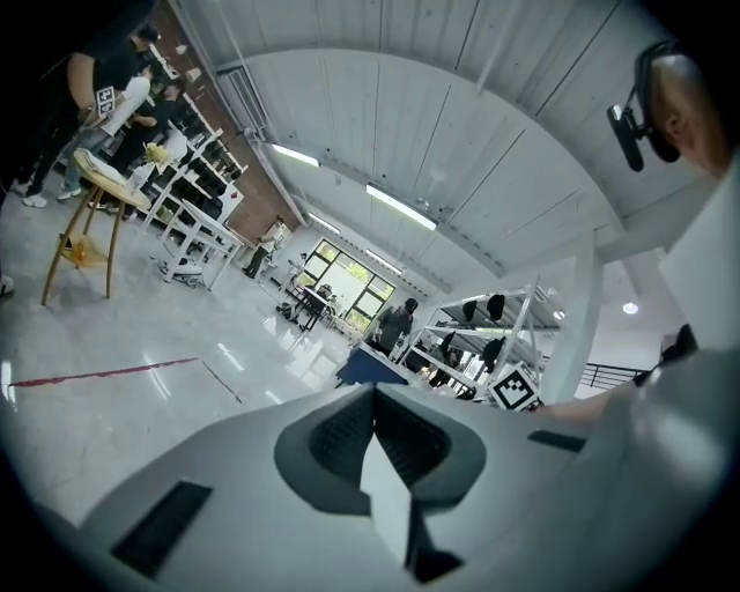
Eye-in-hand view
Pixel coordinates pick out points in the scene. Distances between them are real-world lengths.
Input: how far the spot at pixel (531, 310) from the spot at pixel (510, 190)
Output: 1.29 metres
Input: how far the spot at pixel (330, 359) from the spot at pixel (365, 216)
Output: 3.23 metres
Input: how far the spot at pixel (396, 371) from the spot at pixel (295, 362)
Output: 1.22 metres
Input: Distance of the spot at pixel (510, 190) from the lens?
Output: 1.41 metres
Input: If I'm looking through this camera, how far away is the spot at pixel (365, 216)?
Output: 3.94 metres
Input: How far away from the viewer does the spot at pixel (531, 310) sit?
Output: 1.28 metres
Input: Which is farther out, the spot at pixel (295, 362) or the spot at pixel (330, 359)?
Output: The spot at pixel (330, 359)
